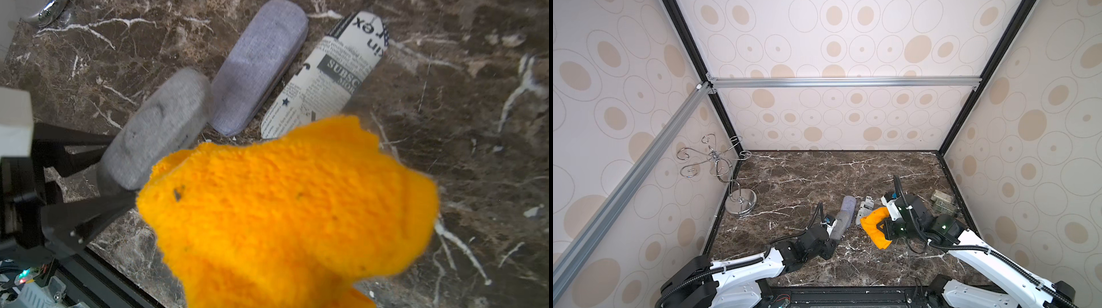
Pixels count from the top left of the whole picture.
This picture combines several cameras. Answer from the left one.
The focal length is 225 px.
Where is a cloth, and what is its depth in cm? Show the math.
Location: (289, 217)
Edge pixels: (173, 272), (436, 218)
Apparent size = √((436 - 173)² + (272 - 218)²) = 268 px
Actual size ≈ 8.4 cm
Distance = focal length · actual size / apparent size = 225 · 8.4 / 268 = 7.1 cm
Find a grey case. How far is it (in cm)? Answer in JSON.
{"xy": [157, 131], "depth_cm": 20.3}
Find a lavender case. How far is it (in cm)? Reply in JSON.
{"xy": [262, 69], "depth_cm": 25.2}
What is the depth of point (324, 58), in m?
0.226
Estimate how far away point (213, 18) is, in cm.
32.2
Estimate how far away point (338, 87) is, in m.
0.224
